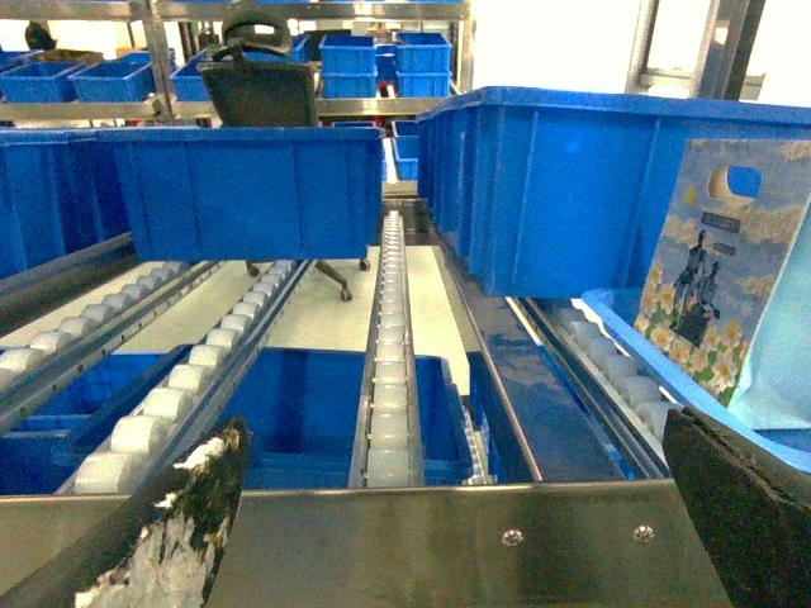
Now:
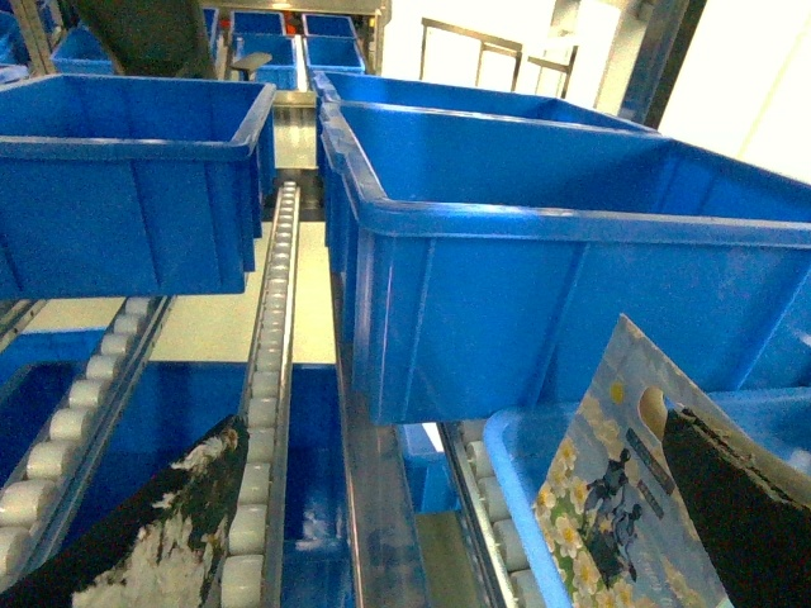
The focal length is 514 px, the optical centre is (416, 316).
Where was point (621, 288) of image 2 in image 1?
hidden
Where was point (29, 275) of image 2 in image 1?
[208, 239]
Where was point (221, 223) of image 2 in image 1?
[353, 195]
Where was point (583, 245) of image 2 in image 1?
[656, 119]
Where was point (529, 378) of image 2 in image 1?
[618, 255]
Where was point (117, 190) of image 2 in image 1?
[279, 167]
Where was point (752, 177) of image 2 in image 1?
out of view
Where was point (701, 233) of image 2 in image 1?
[757, 114]
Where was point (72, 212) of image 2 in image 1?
[246, 185]
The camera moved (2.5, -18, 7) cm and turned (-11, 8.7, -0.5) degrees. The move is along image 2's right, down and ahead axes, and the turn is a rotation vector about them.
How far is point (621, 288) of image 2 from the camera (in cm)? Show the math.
In image 1: hidden, so can't triangulate
Depth ~ 34.0 cm
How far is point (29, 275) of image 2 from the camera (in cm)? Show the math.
In image 1: (208, 239)
Lens distortion: small
Corrected for the turn = (208, 239) rotated by (11, -8.7, 0.5) degrees = (97, 120)
Shift in y = 120 - 275 = -155 px
Pixels from centre = 120 - 316 = -196 px
Depth = (focal length * move down - pixels from centre * move ahead) / shift = (514 * (-18) - (-196) * 7) / (-155) = (-9252 - (-1372)) / (-155) = -7880 / (-155) = 50.8 cm
